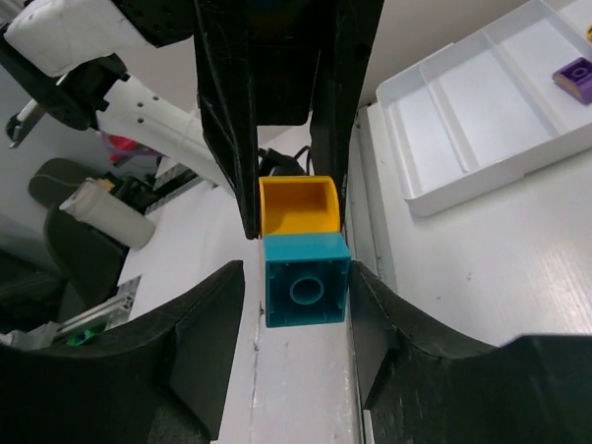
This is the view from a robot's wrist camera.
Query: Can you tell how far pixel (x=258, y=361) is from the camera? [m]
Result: That's 0.526 metres.
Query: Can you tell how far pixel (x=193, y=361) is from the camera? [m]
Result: That's 0.089 metres.
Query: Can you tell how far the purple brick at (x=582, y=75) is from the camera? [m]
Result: That's 0.425 metres.
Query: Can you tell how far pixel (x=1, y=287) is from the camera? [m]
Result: That's 2.385 metres.
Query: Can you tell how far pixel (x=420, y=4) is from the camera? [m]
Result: That's 0.610 metres.
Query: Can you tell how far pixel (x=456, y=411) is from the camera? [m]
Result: That's 0.047 metres.
